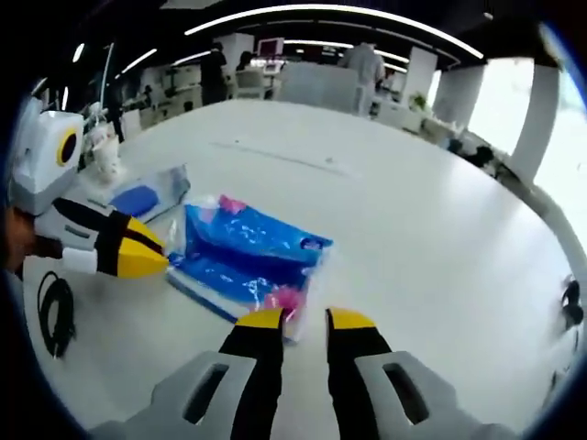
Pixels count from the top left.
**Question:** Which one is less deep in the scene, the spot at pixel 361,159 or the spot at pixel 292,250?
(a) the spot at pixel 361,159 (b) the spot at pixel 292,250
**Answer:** b

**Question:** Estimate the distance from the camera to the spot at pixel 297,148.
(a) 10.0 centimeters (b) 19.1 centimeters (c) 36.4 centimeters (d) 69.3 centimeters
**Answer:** c

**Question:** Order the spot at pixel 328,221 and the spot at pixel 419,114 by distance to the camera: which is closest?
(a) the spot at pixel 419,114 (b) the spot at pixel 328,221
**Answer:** b

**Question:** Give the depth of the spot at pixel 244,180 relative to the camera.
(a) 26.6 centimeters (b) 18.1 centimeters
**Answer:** a

